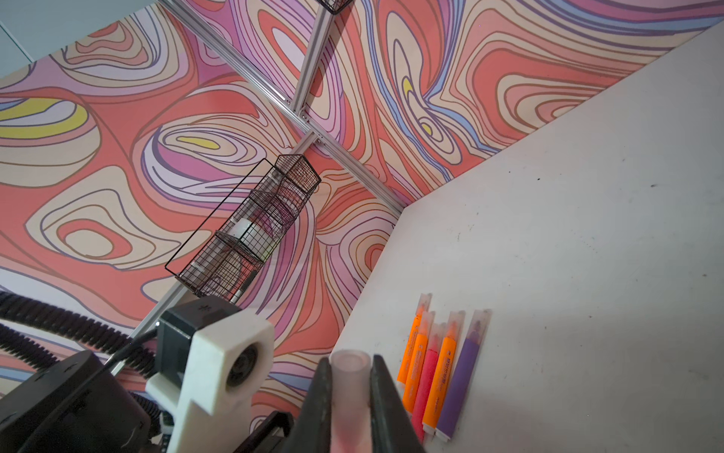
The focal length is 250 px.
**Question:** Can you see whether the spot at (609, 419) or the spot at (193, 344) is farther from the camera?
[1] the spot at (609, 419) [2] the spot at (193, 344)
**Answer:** 1

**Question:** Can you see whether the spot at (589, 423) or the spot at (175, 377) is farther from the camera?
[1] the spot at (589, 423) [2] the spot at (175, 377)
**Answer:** 1

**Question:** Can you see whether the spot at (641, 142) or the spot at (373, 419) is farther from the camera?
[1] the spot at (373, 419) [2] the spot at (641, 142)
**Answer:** 2

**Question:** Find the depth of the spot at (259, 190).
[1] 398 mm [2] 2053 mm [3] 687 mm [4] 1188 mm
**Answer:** 3

